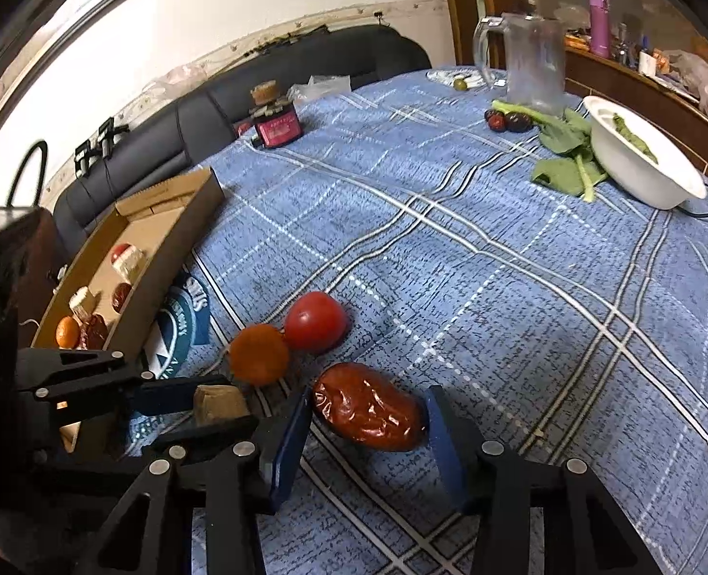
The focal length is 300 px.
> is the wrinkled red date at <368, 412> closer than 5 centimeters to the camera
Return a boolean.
false
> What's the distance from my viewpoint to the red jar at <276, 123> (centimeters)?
The depth is 33.0 centimeters.
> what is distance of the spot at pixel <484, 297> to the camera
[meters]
Around 0.151 meters.
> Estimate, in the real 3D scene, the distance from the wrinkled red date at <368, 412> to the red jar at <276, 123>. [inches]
The distance is about 14.1 inches.
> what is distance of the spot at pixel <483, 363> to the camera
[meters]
Depth: 0.131 meters.
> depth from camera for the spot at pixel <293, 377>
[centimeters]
The camera is 15.0 centimeters from the spot at pixel <293, 377>.
